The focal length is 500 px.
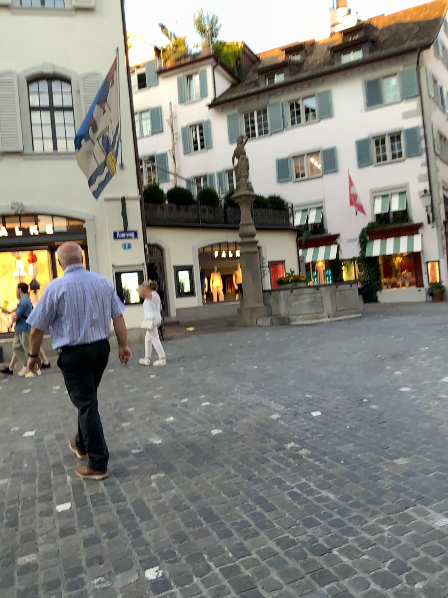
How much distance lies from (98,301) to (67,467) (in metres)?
1.34

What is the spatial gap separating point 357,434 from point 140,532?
1952mm

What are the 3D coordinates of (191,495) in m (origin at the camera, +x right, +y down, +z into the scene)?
(-0.20, 1.26, 3.10)

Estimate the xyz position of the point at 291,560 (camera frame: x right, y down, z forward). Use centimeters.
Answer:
(33, 127, 236)

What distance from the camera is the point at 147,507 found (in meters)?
3.01

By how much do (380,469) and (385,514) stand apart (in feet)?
1.91

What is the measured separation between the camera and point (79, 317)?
3.53 m

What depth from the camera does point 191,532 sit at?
2.67 metres

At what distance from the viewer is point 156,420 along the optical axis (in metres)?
4.80

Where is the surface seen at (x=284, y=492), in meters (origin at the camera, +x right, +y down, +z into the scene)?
(0.38, 1.22, 3.03)

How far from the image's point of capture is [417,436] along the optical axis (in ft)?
12.4

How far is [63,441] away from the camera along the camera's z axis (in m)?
4.48

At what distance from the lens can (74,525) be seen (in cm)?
286

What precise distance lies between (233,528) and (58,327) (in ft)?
5.91

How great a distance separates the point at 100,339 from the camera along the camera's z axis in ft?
11.8

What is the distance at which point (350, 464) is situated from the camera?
3.35 meters
